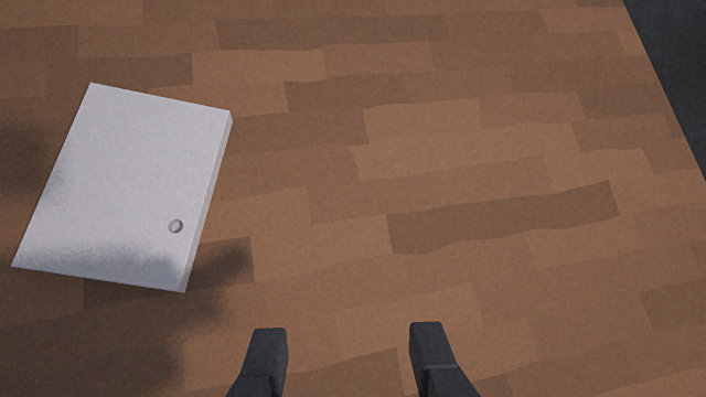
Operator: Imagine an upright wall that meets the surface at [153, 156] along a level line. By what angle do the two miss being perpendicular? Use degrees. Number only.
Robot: 0
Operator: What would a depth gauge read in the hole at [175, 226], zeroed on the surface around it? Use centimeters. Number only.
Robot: 0.6
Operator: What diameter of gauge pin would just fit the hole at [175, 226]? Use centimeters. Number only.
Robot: 0.8
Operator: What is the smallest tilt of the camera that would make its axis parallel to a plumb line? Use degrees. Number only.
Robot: 19
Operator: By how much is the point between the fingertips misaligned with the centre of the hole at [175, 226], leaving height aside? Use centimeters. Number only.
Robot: 9.2
